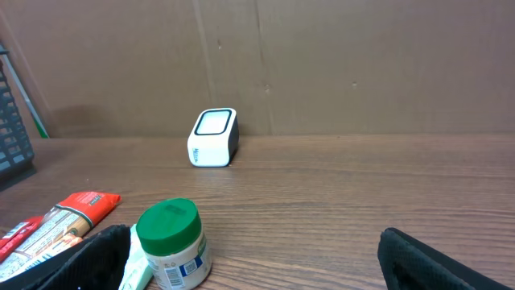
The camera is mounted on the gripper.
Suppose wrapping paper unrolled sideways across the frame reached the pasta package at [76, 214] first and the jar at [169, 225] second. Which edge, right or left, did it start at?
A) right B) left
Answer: B
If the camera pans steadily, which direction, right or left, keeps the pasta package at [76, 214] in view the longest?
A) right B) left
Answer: B
